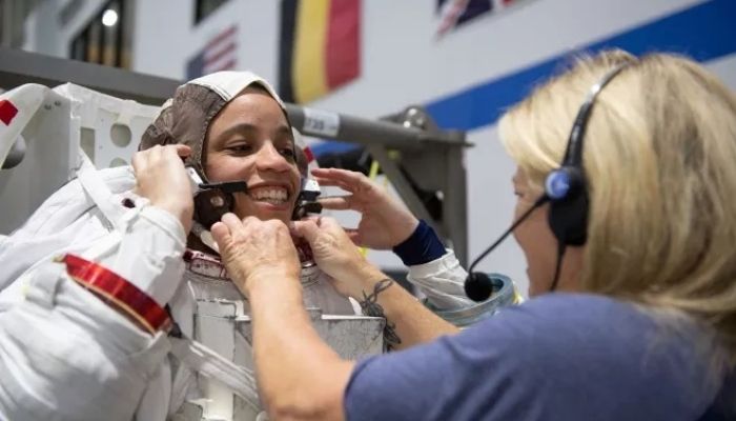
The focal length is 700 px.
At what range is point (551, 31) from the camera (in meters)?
2.38

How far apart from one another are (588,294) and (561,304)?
0.15 ft

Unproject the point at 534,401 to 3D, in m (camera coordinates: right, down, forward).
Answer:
(0.16, 0.19, 0.69)

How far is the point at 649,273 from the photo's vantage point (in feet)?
2.48

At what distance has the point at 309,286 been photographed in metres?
1.23

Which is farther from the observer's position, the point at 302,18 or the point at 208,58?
the point at 208,58

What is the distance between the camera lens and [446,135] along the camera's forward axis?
231 centimetres

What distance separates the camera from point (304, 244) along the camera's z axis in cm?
125

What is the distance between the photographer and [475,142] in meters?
2.69

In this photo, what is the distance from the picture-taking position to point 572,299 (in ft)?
2.42

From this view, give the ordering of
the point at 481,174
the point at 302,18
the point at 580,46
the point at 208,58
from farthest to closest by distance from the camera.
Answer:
the point at 208,58
the point at 302,18
the point at 481,174
the point at 580,46

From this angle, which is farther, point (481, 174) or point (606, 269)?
point (481, 174)

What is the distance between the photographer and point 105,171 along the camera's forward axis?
3.91 ft

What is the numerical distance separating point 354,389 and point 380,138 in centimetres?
150

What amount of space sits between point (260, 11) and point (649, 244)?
11.3 feet

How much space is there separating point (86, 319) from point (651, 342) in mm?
640

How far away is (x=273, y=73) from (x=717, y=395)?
330 centimetres

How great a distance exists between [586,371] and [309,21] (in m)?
3.04

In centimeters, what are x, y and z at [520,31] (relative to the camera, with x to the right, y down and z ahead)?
(54, -63, 248)

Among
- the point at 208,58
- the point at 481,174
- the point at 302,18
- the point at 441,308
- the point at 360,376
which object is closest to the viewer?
the point at 360,376

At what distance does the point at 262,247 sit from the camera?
3.29 ft

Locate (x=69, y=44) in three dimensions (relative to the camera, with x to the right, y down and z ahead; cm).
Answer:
(-250, -139, 588)

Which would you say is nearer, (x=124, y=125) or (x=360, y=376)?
(x=360, y=376)
